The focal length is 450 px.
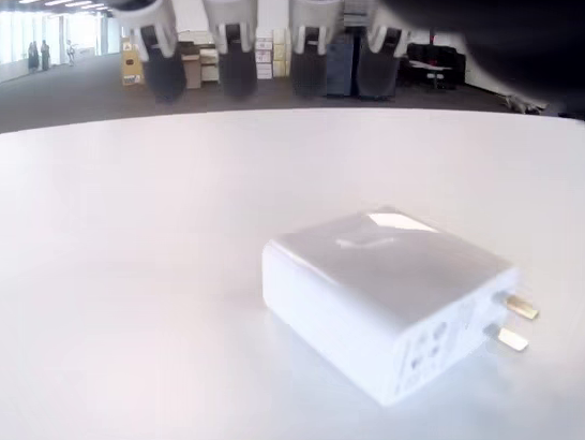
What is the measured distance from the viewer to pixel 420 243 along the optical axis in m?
0.140

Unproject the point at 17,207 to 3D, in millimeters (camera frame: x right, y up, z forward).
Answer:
(-176, 8, 244)

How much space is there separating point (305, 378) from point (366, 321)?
2.9 centimetres

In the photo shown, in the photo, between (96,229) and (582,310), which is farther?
(96,229)

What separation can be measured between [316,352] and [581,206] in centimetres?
22.6

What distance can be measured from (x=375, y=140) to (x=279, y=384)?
0.307 metres

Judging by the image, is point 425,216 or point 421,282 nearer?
point 421,282

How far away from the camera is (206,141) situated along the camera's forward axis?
38.5 centimetres

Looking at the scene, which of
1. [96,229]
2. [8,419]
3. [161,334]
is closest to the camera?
[8,419]

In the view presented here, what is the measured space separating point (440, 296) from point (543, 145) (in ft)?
1.276

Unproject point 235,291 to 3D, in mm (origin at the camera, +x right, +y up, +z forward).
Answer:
(-21, -26, 165)

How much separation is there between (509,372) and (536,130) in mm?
470

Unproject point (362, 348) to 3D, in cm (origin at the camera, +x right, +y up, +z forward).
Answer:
(1.8, -3.3, 11.1)

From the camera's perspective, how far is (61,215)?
23.2cm

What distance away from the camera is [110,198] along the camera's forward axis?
0.844 ft

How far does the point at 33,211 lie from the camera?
23.6 centimetres

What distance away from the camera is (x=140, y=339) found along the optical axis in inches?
5.36

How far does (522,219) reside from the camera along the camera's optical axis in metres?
0.228

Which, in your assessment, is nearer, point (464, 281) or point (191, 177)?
point (464, 281)

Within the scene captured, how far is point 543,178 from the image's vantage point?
0.304 m

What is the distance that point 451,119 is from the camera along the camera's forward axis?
0.507m

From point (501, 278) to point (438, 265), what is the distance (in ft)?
0.066

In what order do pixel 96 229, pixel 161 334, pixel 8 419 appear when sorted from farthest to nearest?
pixel 96 229 → pixel 161 334 → pixel 8 419
